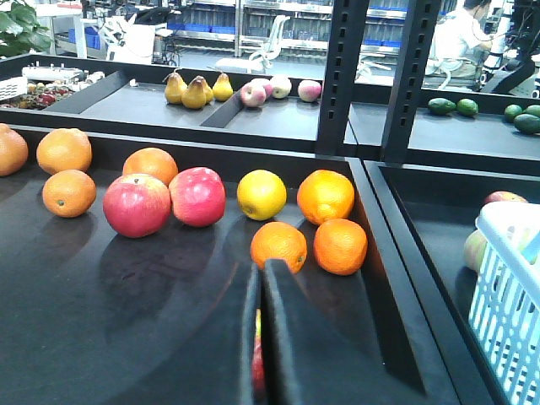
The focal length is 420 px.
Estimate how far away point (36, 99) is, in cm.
120.3
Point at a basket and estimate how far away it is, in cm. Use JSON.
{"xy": [504, 307], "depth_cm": 40.6}
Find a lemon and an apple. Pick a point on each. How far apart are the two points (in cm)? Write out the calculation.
Lemon: at (261, 191), depth ≈ 67.0 cm
Apple: at (136, 198), depth ≈ 59.3 cm
Difference across the image ≈ 17.9 cm
Depth difference = 67.0 − 59.3 = 7.7 cm
Total distance = √(difference across the image² + depth difference²) = √(17.9² + 7.7²) = 19.5 cm
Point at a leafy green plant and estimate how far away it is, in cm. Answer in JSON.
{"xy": [23, 34], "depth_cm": 233.8}
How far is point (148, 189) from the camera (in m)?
0.606
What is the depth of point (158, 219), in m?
0.617
